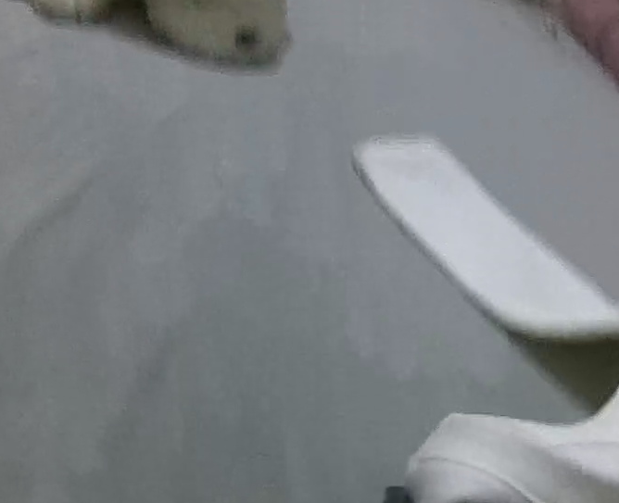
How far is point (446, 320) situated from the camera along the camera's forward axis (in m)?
0.32

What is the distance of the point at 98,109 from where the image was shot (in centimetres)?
38.9

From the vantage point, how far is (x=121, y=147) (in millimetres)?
360

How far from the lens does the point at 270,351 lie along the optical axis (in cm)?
26.7

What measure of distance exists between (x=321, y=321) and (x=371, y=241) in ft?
0.27

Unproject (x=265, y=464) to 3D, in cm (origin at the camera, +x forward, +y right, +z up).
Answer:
(22.2, -1.6, -7.0)

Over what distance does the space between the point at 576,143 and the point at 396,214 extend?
13.02 inches

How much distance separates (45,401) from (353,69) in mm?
442

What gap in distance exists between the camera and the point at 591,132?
68.6cm

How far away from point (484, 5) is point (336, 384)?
1.02 m

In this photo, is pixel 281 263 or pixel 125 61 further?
pixel 125 61

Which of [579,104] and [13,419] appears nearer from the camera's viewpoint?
[13,419]

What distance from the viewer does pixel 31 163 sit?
1.060 feet

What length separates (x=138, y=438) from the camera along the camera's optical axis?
0.21m

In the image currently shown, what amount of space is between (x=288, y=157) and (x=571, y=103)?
48.3cm

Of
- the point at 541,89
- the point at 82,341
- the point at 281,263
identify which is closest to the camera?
the point at 82,341

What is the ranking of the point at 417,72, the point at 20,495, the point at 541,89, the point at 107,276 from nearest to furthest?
the point at 20,495 → the point at 107,276 → the point at 417,72 → the point at 541,89

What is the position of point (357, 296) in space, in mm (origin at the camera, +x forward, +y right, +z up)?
(315, 22, -21)

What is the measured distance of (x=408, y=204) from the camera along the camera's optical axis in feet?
1.33

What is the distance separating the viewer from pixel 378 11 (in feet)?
2.62

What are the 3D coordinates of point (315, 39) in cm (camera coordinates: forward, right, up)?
(62.3, 0.1, 19.7)

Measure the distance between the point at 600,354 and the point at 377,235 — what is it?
0.13 m

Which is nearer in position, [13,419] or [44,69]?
[13,419]
